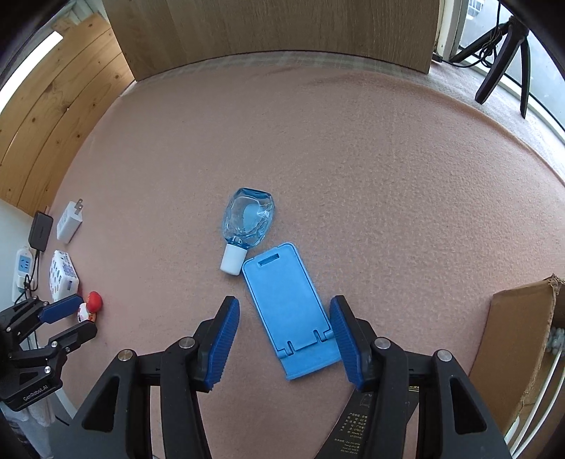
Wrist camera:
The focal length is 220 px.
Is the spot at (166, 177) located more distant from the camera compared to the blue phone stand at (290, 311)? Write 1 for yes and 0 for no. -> 1
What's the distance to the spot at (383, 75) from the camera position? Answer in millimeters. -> It's 166 millimeters away.
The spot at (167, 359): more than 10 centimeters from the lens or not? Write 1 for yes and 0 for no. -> 0
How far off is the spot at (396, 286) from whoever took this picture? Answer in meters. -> About 0.118 meters from the camera.
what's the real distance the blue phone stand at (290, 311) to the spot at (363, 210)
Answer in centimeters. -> The distance is about 7.8 centimeters.
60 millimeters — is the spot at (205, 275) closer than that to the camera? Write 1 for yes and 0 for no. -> 0
